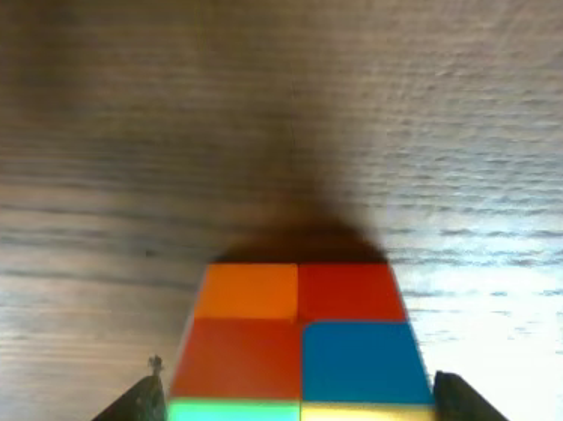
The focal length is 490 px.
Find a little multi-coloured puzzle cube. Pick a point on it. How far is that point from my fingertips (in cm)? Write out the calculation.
Where the fingertips would meet: pixel (285, 402), depth ≈ 9.5 cm
Little multi-coloured puzzle cube: pixel (301, 403), depth ≈ 8.9 cm
Forward = object depth - fingertip depth = 8.9 - 9.5 = -0.6 cm
Right of the fingertips ≈ 0.3 cm
Down from the fingertips ≈ -0.2 cm
Straight-line distance = √(forward² + right² + down²) = √((-0.6)² + 0.3² + (-0.2)²) = 0.7 cm
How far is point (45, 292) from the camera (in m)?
0.139
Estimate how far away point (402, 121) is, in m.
0.116
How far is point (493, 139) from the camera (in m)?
0.117
